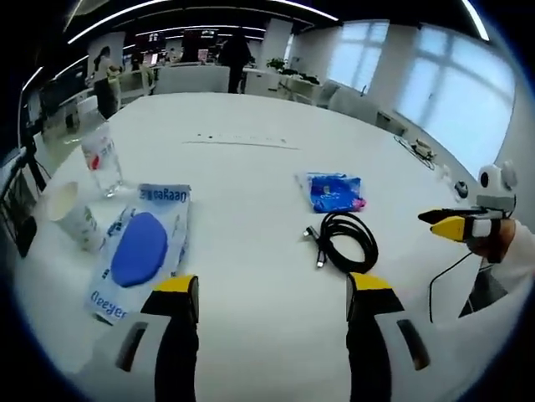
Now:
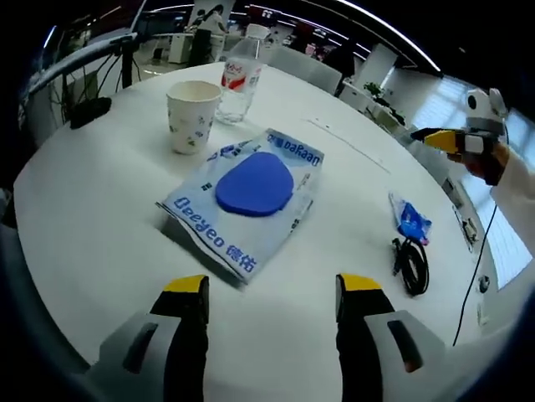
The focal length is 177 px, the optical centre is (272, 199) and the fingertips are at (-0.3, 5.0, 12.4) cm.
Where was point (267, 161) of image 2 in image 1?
[141, 222]
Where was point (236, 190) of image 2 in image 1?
[125, 265]
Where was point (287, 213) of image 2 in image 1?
[166, 267]
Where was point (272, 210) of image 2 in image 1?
[154, 270]
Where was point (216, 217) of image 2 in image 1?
[119, 296]
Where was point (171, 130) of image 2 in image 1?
[70, 237]
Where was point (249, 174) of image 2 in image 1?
[131, 243]
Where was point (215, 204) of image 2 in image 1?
[115, 285]
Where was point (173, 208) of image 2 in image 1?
[91, 304]
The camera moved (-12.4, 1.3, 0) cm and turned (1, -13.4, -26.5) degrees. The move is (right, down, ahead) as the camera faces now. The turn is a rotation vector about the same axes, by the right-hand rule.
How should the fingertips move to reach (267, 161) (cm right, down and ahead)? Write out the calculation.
Match in image 1: (141, 222)
Lens distortion: too large to triangulate
Depth: about 23.3 cm
Right of the camera = (x - centre x) * depth / focal length = (267 - 272) * 23.3 / 177 = -0.7 cm
Down from the camera = (y - centre y) * depth / focal length = (161 - 199) * 23.3 / 177 = -5.0 cm
Offset = (right, down, depth) - fingertips = (-0.7, -5.0, 23.3) - (-0.3, 5.0, 12.4) = (-0.4, -10.0, 10.9) cm
Between the fingers? no
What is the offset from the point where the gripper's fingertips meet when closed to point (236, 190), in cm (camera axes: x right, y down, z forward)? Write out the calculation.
Match in image 1: (125, 265)
Lens distortion: too large to triangulate
Depth: about 18.6 cm
Right of the camera = (x - centre x) * depth / focal length = (236 - 272) * 18.6 / 177 = -3.8 cm
Down from the camera = (y - centre y) * depth / focal length = (190 - 199) * 18.6 / 177 = -0.9 cm
Offset = (right, down, depth) - fingertips = (-3.8, -0.9, 18.6) - (-0.3, 5.0, 12.4) = (-3.5, -5.9, 6.2) cm
Between the fingers? no
